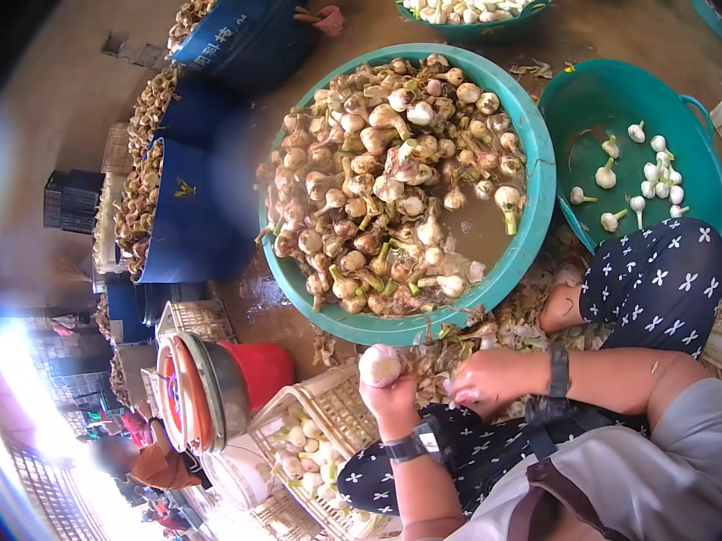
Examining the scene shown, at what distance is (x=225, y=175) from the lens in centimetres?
124.0

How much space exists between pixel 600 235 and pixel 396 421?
0.63m

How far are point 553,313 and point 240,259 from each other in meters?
1.46

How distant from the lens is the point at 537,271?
544 mm

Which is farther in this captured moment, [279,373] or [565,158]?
[279,373]

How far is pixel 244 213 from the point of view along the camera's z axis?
4.570ft

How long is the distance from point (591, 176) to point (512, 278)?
0.42 meters

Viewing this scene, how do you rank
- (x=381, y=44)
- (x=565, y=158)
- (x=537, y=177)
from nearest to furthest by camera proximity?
(x=537, y=177), (x=565, y=158), (x=381, y=44)

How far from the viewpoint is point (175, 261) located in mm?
970

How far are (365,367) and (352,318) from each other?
282mm

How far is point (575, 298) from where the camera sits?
1.301ft

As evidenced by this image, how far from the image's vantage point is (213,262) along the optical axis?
1.23 meters

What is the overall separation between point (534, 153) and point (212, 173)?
1319mm

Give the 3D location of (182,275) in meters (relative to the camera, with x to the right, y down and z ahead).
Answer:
(-0.772, 0.017, 1.018)

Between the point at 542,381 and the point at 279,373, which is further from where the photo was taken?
the point at 279,373

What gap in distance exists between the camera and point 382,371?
372 millimetres

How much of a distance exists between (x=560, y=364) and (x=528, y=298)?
0.30m

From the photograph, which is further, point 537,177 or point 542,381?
point 537,177

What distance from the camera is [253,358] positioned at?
32.05 inches

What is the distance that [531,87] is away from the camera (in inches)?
22.43

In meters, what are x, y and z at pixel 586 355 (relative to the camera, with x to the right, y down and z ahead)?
(0.276, 0.106, 0.246)

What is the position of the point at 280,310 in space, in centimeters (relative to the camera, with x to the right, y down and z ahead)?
(-31.2, 15.3, 103.2)

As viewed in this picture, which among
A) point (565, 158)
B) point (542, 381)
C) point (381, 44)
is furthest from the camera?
point (381, 44)
